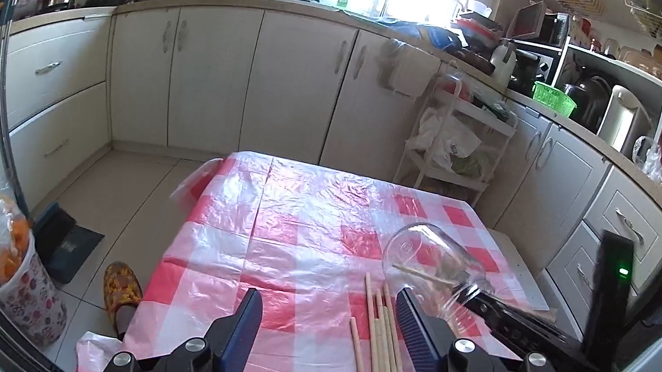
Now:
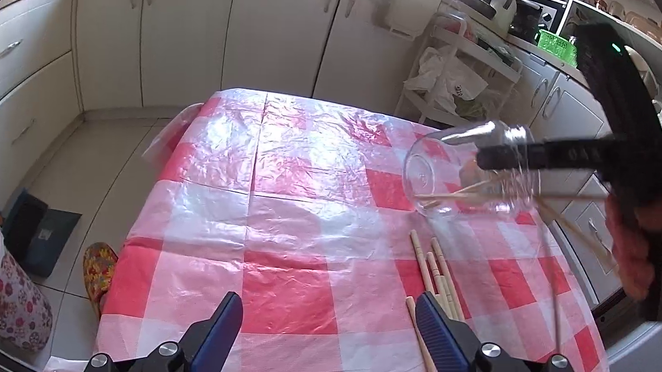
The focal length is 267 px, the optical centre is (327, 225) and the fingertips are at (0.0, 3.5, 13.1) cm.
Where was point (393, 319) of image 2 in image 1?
[338, 330]
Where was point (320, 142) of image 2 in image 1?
[308, 202]
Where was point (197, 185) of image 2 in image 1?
[214, 228]
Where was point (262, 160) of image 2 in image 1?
[262, 214]
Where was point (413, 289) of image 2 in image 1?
[358, 313]
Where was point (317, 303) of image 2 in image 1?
[284, 312]
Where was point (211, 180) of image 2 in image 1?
[223, 226]
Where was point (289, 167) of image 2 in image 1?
[281, 221]
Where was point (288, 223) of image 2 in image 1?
[273, 260]
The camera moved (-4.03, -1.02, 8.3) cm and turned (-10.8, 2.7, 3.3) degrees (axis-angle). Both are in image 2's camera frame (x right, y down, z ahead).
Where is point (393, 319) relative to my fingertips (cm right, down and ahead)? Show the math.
Match in image 1: (338, 330)
Lens distortion: small
Corrected for the turn = (338, 330) rotated by (10.8, -2.7, -3.3) degrees = (329, 275)
Shift in x = 329 − 393 = -64 px
Pixels from centre = 329 − 327 = 2 px
Depth = (focal length × move right − pixels from centre × move ahead) / shift = (267 × (-4.03) − 2 × 8.3) / (-64) = (-1076.01 − 16.6) / (-64) = -1092.61 / (-64) = 17.1 cm
Right of the camera ≈ 4.6 cm
Down from the camera ≈ 6.5 cm
Offset = (right, down, depth) − fingertips = (4.6, 6.5, 17.1) − (0.0, 3.5, 13.1) = (4.6, 3.0, 4.0) cm
Between the fingers? no
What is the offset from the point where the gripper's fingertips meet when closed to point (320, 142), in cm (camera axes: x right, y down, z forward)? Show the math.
Match in image 1: (308, 202)
Lens distortion: small
Corrected for the turn = (308, 202) rotated by (10.8, -2.7, -3.3) degrees = (292, 151)
Shift in x = 292 − 320 = -28 px
Pixels from centre = 292 − 327 = -35 px
Depth = (focal length × move right − pixels from centre × move ahead) / shift = (267 × (-4.03) − (-35) × 8.3) / (-28) = (-1076.01 − (-290.5)) / (-28) = -785.51 / (-28) = 28.1 cm
Right of the camera ≈ -0.8 cm
Down from the camera ≈ -9.1 cm
Offset = (right, down, depth) − fingertips = (-0.8, -9.1, 28.1) − (0.0, 3.5, 13.1) = (-0.8, -12.6, 15.0) cm
Between the fingers? no
